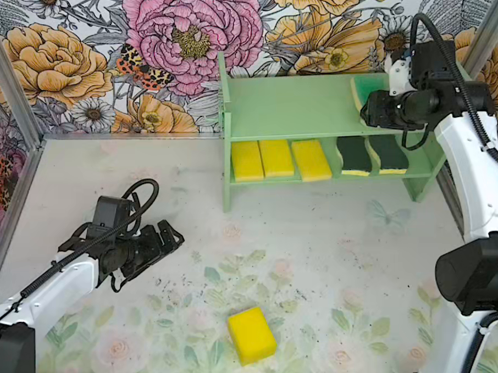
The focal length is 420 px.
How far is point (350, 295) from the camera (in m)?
0.93
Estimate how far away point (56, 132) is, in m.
1.29
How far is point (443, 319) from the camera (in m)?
0.61
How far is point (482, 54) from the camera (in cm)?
104.5
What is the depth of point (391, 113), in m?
0.75
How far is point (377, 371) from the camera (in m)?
0.83
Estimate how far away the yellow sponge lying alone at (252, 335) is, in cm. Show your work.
Actual size ≈ 7.9 cm
Endpoints: (234, 342), (271, 328)
Apparent size = sqrt((271 - 234)^2 + (342 - 328)^2) = 40 px
Depth = focal length * actual size / apparent size = 420 * 7.9 / 40 = 83.0 cm
